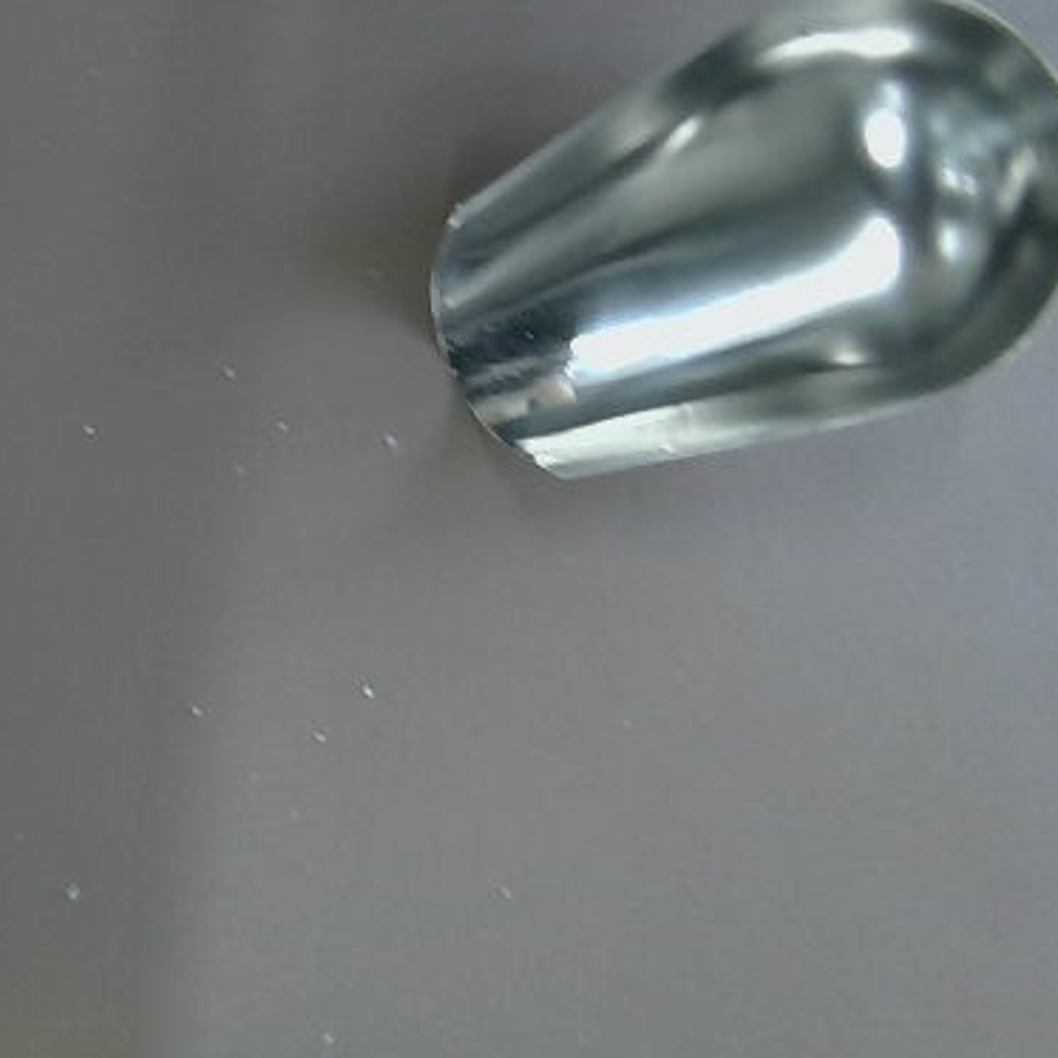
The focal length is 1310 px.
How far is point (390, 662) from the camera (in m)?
0.333
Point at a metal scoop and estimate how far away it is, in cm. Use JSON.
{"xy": [809, 225], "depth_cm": 31.5}
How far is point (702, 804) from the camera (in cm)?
33.6
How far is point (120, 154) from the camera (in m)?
0.331
